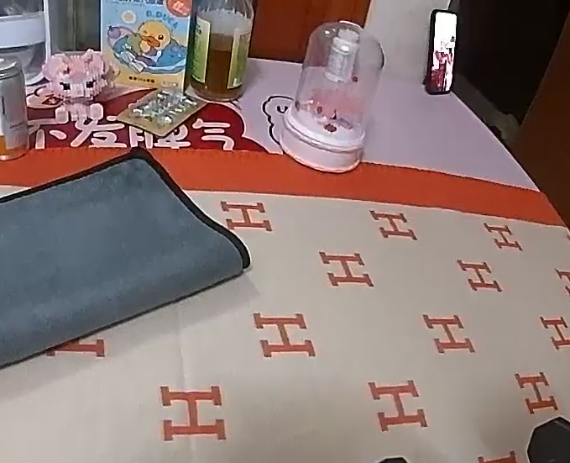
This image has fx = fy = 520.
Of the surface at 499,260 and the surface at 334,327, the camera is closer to the surface at 334,327.
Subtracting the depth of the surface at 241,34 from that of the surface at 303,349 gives -220 mm.
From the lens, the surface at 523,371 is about 480 mm away.
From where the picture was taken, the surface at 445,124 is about 843 mm away.
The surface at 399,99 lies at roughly 866 mm from the camera.
